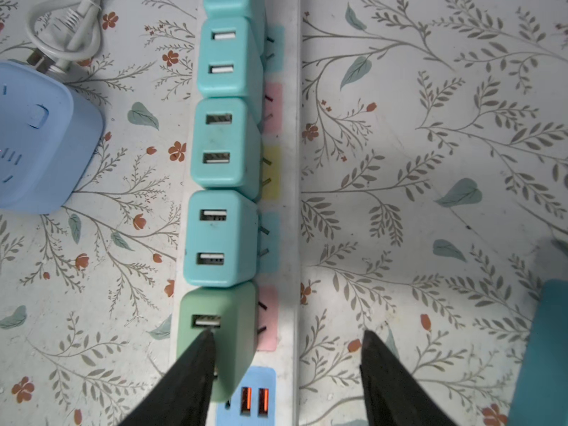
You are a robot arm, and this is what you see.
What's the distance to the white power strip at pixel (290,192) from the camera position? Maybe 15.1 centimetres.
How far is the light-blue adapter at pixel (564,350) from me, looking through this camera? I'd estimate 13.3 centimetres.
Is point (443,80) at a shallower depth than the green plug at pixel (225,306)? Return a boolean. false
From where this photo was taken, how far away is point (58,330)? The depth is 18.7 centimetres.
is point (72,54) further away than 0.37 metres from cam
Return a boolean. false
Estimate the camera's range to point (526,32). Roughly 17.9 centimetres from the viewpoint.
